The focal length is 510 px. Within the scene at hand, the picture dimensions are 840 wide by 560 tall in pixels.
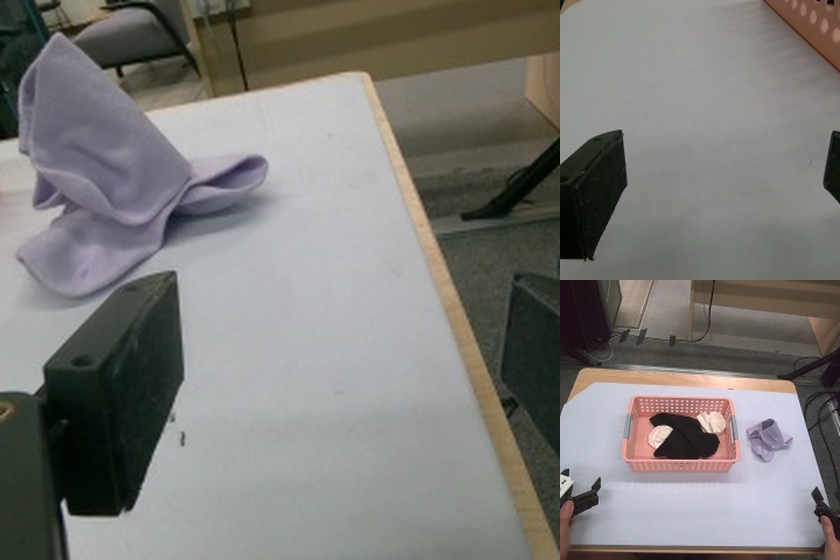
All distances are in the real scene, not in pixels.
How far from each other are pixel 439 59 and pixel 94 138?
1.496 metres

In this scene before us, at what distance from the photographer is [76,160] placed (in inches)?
10.13

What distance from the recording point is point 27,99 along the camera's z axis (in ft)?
0.855

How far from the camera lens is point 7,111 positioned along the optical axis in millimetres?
1547

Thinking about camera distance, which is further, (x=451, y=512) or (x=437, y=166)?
(x=437, y=166)

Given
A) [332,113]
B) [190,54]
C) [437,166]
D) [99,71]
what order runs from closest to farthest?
[99,71]
[332,113]
[437,166]
[190,54]

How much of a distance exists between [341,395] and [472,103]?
7.246ft

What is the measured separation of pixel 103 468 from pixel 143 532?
0.270 ft

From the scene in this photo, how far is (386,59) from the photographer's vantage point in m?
1.502

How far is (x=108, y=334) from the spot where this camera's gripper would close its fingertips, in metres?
0.052

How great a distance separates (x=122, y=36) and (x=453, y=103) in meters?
2.157

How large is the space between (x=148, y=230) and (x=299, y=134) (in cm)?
14.0

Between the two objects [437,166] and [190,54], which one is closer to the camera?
[437,166]

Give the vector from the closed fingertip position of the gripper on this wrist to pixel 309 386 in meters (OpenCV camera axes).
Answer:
(-0.004, 0.029, 0.056)

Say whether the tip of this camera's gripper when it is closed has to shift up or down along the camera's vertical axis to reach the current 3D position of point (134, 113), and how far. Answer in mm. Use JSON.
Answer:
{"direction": "up", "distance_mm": 87}

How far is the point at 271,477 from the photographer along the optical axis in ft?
0.473

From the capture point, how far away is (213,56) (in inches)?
59.13

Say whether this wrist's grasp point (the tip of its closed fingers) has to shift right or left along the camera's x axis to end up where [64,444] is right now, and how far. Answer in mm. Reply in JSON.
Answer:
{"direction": "left", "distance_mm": 43}

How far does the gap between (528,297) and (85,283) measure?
208mm

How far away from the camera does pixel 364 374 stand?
0.166 m

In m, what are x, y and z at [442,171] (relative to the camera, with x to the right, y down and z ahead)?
(0.548, -0.367, 1.689)

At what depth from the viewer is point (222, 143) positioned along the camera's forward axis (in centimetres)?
36.5

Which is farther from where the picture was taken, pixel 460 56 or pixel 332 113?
pixel 460 56

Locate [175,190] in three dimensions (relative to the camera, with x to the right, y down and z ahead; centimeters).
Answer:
(-5.2, -4.5, 25.6)

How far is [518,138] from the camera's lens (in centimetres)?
174.0

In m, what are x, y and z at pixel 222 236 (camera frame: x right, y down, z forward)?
(-0.029, -0.022, 0.259)

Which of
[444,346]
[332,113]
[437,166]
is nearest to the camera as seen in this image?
[444,346]
